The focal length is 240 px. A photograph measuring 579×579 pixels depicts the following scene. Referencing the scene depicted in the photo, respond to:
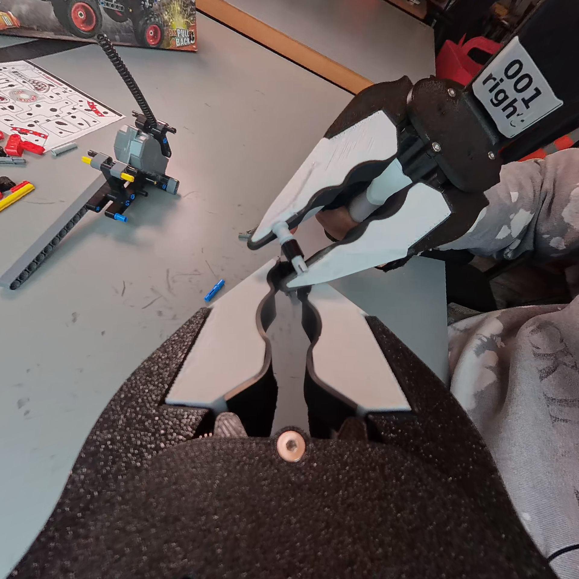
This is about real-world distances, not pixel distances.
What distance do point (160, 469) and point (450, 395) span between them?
72 millimetres

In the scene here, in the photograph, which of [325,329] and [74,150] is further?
[74,150]

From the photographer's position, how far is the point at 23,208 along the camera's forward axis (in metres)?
0.203

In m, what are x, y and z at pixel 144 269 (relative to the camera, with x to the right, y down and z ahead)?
(-0.124, -0.017, 0.207)

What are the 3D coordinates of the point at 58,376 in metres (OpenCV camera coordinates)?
(-0.148, 0.056, 0.156)

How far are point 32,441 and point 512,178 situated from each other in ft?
1.536

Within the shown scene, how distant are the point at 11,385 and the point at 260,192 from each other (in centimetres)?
26.7

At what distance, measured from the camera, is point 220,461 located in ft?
0.161

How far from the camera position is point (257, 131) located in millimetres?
361

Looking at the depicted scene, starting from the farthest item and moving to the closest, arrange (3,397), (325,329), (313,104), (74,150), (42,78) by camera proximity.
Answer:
(313,104) → (42,78) → (74,150) → (3,397) → (325,329)

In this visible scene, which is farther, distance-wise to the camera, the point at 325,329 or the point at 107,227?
the point at 107,227

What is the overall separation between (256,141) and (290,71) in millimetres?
293

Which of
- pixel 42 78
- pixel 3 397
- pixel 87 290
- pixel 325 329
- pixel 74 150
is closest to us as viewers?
pixel 325 329

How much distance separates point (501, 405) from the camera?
19.7 cm

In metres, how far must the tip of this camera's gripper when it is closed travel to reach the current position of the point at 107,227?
0.179

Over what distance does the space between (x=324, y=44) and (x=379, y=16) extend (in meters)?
0.628

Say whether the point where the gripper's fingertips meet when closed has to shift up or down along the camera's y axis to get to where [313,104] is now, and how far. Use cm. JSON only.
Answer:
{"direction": "up", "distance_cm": 33.2}

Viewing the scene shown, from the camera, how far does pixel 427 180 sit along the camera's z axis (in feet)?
0.467

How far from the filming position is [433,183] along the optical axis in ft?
0.451

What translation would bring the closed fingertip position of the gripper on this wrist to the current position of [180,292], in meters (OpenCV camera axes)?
(-0.093, 0.017, 0.054)

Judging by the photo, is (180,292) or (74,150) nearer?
(180,292)

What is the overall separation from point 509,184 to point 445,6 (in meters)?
3.587

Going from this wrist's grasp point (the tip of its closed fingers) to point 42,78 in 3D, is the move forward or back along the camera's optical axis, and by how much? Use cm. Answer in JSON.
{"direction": "forward", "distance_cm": 12.9}

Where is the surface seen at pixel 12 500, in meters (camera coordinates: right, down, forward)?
(-0.143, 0.109, 0.126)

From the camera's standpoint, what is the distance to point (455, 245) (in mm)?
296

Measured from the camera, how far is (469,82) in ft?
0.476

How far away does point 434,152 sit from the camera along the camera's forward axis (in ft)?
0.432
